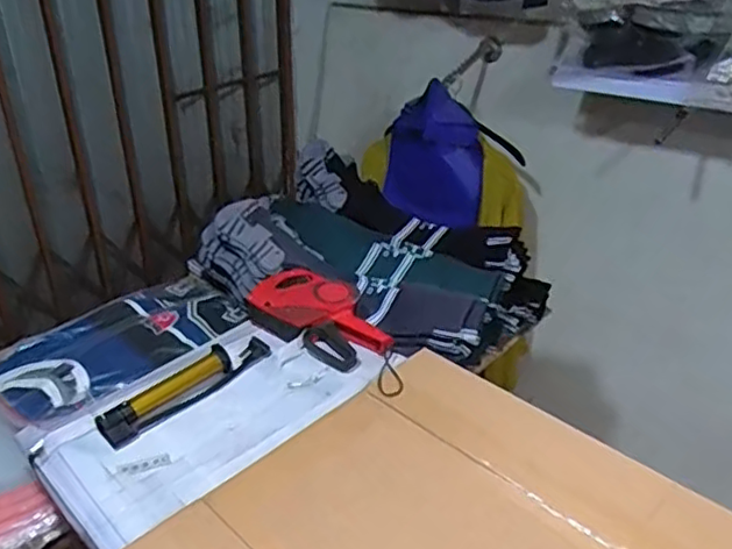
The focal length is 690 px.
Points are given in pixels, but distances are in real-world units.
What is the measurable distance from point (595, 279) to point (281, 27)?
127.4 centimetres

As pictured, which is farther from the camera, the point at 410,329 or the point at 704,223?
the point at 704,223

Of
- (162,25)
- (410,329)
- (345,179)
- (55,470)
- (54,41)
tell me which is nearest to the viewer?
(55,470)

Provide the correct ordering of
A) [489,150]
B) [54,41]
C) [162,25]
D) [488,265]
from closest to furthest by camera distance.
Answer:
[488,265], [489,150], [54,41], [162,25]

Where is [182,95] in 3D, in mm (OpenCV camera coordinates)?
(-574, -557, 2132)

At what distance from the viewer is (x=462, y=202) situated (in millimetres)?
1711

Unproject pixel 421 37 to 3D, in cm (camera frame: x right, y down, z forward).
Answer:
(15.6, -66.6, 195.5)

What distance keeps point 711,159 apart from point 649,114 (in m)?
0.177

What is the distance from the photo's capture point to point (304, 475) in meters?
0.781

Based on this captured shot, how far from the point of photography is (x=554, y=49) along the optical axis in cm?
174.7

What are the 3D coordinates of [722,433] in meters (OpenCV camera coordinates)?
(0.883, 0.395, 1.766)

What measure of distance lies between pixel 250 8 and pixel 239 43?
0.116m

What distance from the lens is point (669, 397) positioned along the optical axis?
1823mm

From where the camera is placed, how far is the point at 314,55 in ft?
7.327

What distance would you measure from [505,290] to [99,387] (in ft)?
2.206

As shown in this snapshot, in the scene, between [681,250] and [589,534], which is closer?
[589,534]

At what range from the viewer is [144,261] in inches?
91.84

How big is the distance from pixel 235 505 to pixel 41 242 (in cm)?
155.2

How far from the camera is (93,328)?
1094 mm

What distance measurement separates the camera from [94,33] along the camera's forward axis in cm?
194.4

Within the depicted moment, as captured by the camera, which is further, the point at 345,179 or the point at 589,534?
the point at 345,179

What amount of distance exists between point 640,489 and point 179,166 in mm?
1858

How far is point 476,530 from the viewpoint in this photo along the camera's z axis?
70.6cm
